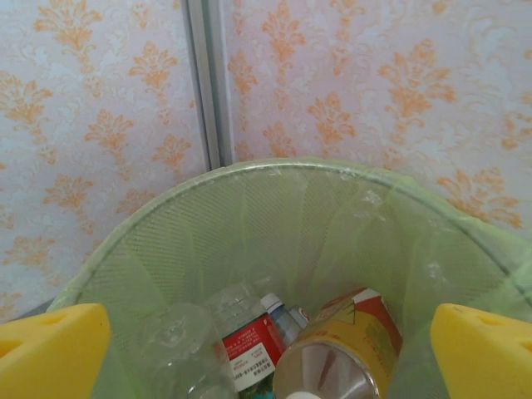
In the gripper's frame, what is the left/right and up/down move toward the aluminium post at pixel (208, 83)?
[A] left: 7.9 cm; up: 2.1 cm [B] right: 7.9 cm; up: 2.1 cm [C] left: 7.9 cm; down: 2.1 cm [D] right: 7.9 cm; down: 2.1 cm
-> [A]
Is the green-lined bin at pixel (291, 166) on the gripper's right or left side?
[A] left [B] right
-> [B]
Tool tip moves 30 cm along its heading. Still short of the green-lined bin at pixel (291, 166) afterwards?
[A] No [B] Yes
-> [A]
